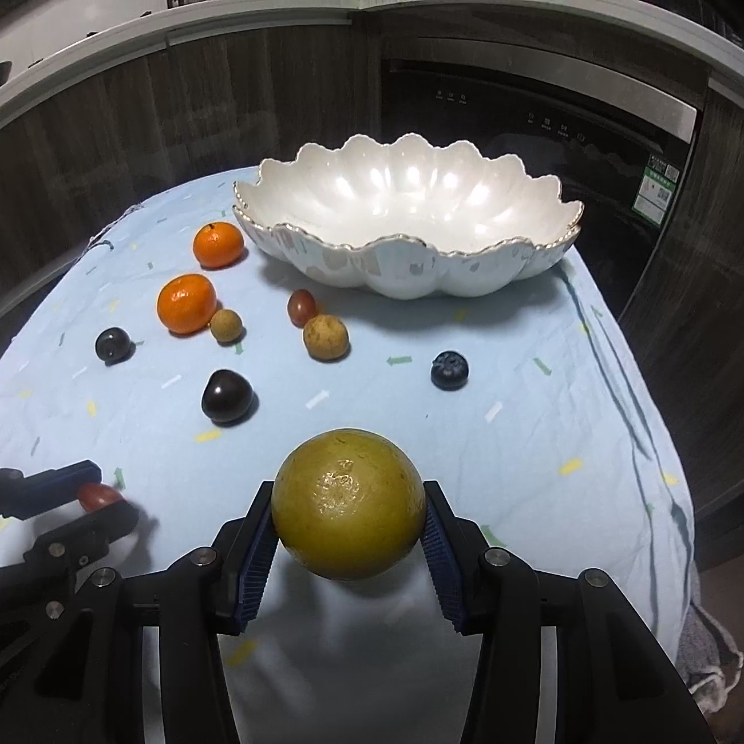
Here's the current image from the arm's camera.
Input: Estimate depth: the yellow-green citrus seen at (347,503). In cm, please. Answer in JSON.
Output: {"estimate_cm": 8.6}
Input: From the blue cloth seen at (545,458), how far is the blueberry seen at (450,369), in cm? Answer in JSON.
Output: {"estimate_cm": 7.0}
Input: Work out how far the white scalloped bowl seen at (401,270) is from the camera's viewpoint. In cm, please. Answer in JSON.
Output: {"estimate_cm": 17.7}
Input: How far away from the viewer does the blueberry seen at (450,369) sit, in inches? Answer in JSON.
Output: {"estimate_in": 7.3}
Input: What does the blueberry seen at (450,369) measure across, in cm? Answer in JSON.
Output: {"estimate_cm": 2.1}
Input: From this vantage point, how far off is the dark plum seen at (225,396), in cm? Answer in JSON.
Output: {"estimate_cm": 17.3}
